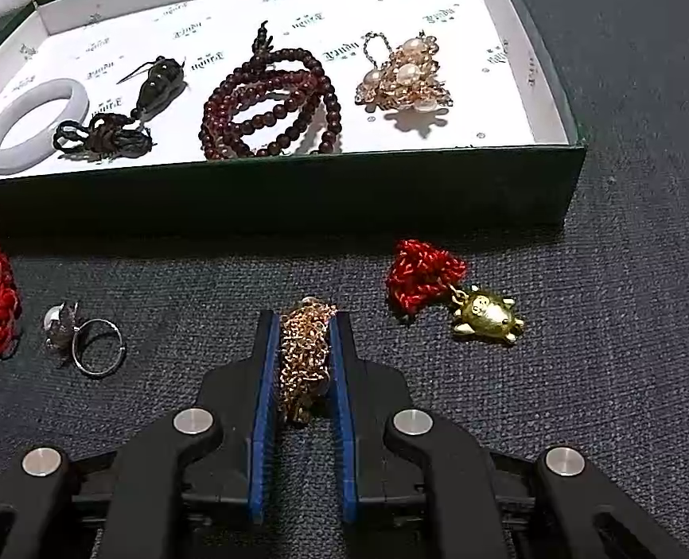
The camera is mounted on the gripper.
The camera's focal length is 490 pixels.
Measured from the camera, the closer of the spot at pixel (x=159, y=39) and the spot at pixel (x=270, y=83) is the spot at pixel (x=270, y=83).
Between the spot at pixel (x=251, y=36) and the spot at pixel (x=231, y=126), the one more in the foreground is the spot at pixel (x=231, y=126).
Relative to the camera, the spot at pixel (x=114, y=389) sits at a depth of 5.4 inches.
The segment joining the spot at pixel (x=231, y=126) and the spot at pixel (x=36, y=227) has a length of 3.6 inches.
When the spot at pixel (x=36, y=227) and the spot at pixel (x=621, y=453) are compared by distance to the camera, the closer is the spot at pixel (x=621, y=453).
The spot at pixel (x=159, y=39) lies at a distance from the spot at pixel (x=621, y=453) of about 11.9 inches.
